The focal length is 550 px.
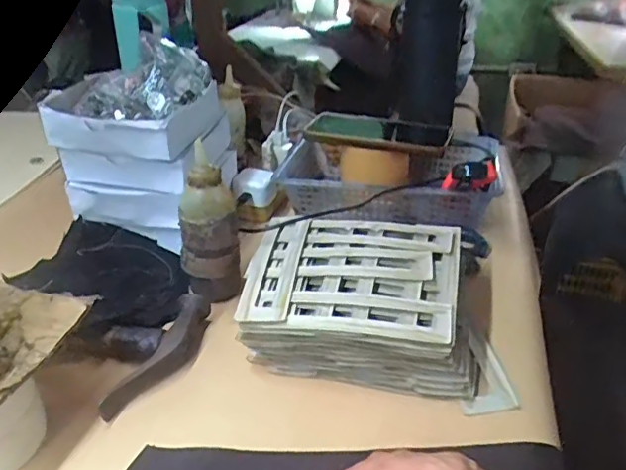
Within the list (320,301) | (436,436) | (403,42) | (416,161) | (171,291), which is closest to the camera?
(436,436)

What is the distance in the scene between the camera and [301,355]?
425 mm

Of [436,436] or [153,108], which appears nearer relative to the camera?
[436,436]

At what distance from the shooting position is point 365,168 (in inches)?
25.34

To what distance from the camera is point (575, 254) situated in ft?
2.900

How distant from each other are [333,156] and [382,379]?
37.7cm

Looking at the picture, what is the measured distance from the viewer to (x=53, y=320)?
1.256ft

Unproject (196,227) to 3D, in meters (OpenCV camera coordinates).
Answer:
(-0.097, -0.006, 0.461)

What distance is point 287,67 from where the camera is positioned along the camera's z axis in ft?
4.553

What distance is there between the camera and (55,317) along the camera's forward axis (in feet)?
1.262

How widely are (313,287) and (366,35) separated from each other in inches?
64.31

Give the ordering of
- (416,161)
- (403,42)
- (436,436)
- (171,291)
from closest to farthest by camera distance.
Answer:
(436,436)
(171,291)
(416,161)
(403,42)

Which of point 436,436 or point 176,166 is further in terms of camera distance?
point 176,166

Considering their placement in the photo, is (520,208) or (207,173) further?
(520,208)

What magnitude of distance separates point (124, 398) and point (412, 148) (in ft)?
1.293

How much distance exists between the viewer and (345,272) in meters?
0.455

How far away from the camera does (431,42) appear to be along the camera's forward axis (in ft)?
2.216

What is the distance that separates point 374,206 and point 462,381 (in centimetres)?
24.0

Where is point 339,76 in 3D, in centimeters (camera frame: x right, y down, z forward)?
(10.7, -64.6, 226.7)

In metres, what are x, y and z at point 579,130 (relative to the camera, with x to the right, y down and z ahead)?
(0.659, -0.258, 1.368)

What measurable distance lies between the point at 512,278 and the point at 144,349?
358 mm

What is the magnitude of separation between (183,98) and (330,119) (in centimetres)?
20.1

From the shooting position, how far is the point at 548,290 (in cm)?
77.3
